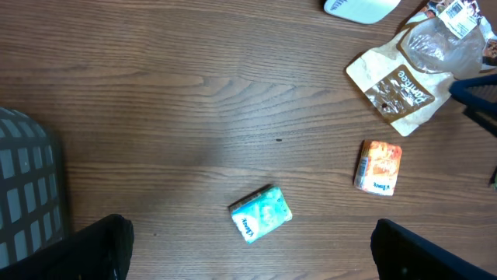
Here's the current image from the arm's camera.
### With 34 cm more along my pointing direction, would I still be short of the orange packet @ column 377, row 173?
nope

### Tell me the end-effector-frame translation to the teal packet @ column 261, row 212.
right by 1.5 cm / down by 16.5 cm / forward by 19.3 cm

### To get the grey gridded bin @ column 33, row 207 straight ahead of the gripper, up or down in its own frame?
down

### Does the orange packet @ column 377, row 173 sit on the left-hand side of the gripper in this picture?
nope

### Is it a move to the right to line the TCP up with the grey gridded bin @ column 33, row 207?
nope

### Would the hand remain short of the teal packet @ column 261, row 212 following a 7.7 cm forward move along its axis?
yep

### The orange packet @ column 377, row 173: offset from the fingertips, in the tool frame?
right by 18.6 cm / down by 13.3 cm / forward by 23.9 cm

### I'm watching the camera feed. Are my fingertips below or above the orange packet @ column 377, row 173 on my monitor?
below

